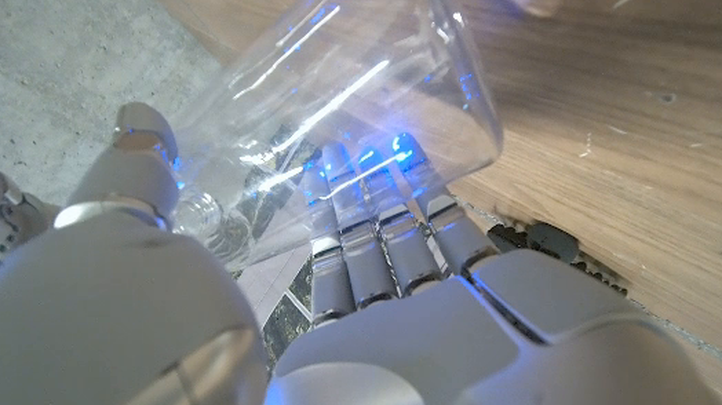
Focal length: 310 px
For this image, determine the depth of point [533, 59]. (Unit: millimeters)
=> 131 millimeters
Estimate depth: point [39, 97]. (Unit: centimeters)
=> 60.6 centimeters
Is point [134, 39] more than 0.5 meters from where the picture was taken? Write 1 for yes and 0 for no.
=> 1
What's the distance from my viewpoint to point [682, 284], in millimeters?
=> 180 millimeters
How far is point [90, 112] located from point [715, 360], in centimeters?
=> 98.2 centimeters
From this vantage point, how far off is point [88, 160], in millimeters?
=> 689 millimeters
